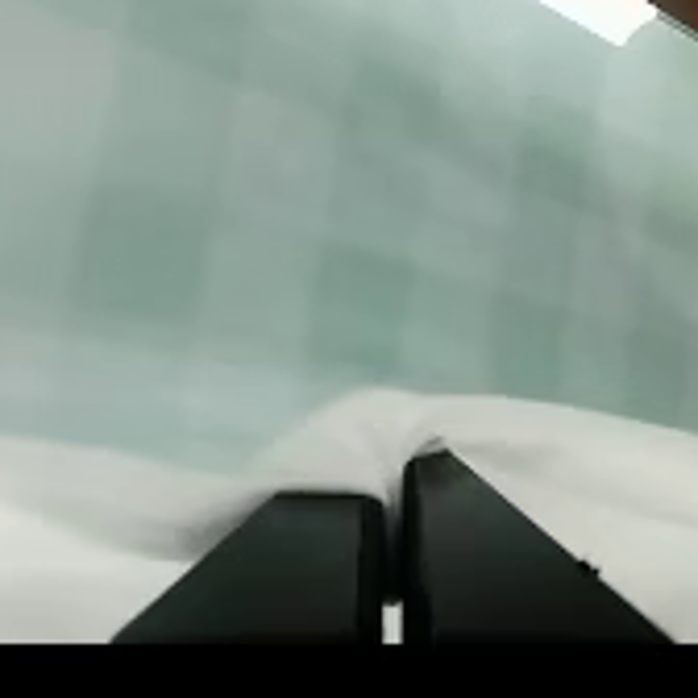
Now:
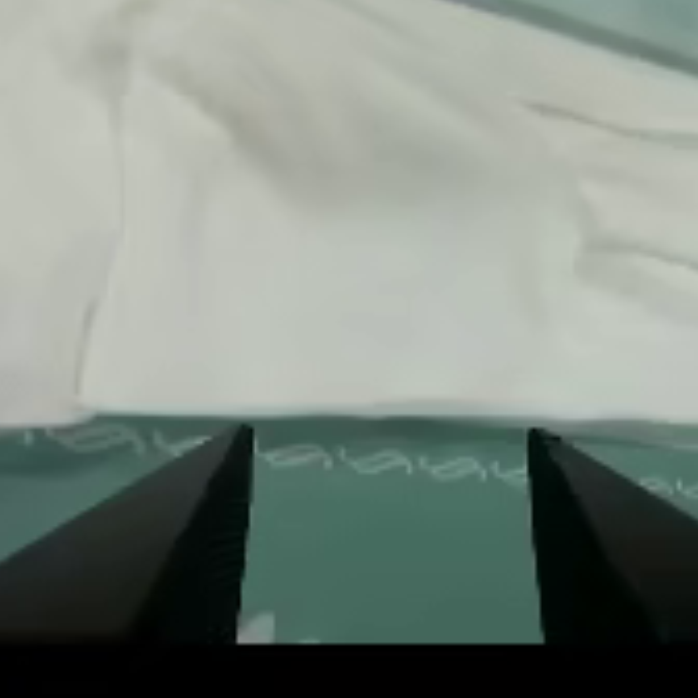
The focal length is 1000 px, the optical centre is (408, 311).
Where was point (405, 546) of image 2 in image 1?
out of view
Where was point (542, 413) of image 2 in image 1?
out of view
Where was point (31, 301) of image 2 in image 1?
out of view
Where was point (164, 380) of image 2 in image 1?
out of view
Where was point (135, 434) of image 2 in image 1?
out of view
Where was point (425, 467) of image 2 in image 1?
out of view
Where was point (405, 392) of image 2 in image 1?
out of view
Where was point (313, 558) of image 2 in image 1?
out of view
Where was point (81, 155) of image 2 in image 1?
out of view
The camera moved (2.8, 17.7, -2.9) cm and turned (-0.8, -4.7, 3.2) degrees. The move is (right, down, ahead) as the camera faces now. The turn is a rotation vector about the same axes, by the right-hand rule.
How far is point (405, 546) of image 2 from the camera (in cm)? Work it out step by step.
In image 1: out of view, so can't triangulate
Depth ≈ 37.0 cm
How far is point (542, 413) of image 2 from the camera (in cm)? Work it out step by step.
In image 1: out of view, so can't triangulate
Depth ≈ 40.8 cm
